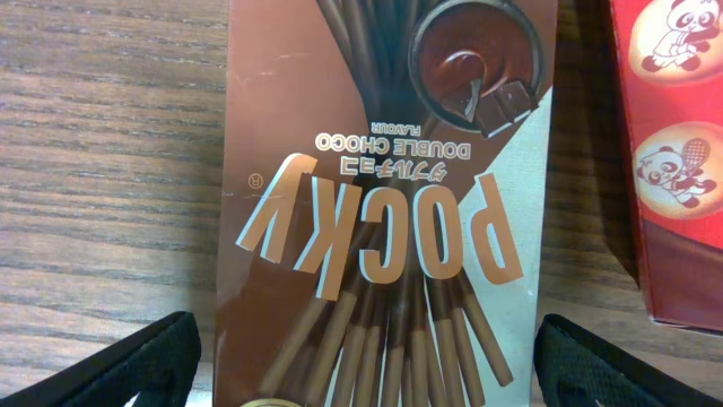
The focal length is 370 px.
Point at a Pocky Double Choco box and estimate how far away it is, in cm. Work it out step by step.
Position in the image: (390, 92)
Endpoints: (224, 195), (541, 210)
Apparent span = √((541 - 224)² + (210 - 195)²) = 317 px
Actual span ≈ 7.4 cm
Depth = focal length · actual span / apparent span = 370 · 7.4 / 317 = 8.6 cm
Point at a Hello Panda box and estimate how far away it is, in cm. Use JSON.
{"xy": [669, 35], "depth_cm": 8.2}
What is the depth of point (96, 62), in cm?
10.5
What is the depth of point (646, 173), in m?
0.09
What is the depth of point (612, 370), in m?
0.07
